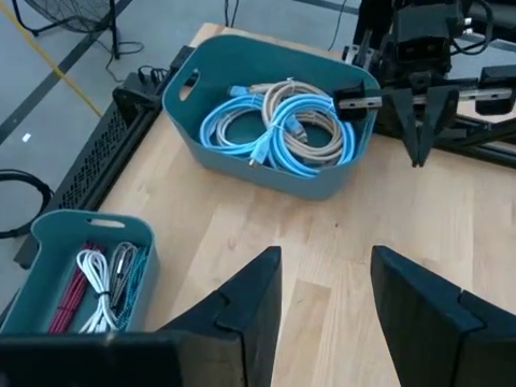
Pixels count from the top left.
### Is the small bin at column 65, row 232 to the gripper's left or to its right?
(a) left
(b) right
a

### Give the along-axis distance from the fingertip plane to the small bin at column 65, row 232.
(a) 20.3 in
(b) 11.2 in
b

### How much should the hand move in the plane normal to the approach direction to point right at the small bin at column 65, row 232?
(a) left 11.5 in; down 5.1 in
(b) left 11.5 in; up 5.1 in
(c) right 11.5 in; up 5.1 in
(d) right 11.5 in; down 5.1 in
a

